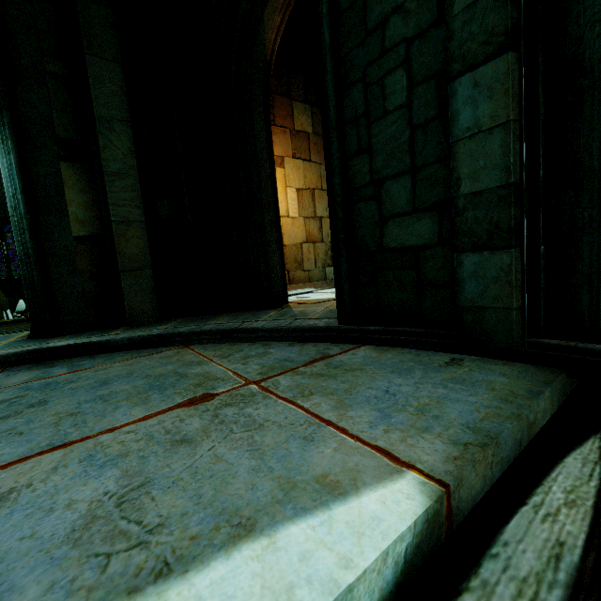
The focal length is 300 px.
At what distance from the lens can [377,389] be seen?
179 cm

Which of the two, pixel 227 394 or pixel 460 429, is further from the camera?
pixel 227 394

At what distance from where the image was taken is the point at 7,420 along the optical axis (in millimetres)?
1853

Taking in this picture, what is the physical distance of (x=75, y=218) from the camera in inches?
183

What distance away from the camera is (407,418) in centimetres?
144

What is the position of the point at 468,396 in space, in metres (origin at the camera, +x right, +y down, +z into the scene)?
(0.89, 0.51, 1.60)

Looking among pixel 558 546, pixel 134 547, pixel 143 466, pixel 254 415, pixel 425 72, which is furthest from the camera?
pixel 425 72

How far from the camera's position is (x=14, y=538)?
0.95 m

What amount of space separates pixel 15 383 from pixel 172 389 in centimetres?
164

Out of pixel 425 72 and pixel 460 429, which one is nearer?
pixel 460 429

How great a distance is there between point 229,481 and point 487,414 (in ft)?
3.88

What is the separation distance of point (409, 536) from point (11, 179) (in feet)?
20.0

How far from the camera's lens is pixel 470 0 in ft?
6.38

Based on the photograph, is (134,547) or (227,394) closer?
(134,547)

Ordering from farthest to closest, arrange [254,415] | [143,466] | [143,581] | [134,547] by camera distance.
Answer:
1. [254,415]
2. [143,466]
3. [134,547]
4. [143,581]

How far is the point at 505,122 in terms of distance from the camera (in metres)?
1.89

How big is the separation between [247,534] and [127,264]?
5.00 meters

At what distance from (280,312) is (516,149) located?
3683 millimetres

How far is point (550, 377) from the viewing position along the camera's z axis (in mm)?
1726

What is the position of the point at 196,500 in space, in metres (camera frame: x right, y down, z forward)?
(-0.36, 0.69, 1.04)

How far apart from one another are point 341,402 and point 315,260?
7057 millimetres

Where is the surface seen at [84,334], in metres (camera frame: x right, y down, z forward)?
(-3.27, 0.52, 4.54)

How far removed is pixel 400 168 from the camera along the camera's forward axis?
8.42ft
